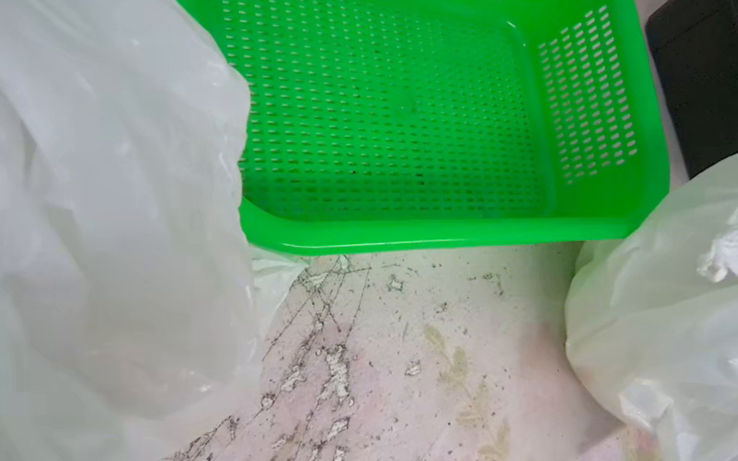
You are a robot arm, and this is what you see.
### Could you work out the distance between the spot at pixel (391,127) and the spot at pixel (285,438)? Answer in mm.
Best guess: 237 mm.

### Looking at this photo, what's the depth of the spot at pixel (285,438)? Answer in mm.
Depth: 308 mm.

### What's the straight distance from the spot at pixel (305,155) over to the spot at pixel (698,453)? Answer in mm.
It comes to 338 mm.

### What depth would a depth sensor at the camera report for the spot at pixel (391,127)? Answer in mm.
I'd estimate 402 mm.

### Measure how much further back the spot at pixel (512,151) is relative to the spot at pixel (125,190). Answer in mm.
335 mm farther.

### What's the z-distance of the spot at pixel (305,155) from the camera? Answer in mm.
About 363 mm from the camera.

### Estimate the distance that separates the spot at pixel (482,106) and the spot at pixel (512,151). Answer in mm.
The distance is about 48 mm.

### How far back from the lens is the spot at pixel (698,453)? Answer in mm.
About 309 mm.

